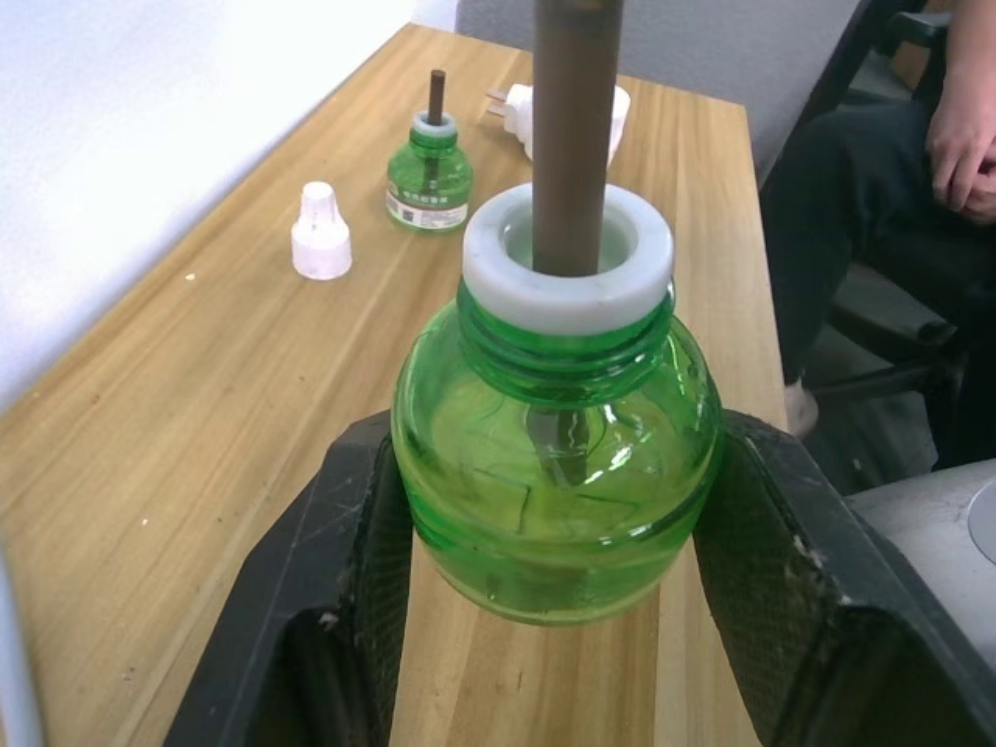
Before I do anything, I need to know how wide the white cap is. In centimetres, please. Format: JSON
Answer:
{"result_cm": 2.3}
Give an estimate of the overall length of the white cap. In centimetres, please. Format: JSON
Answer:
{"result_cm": 4.0}
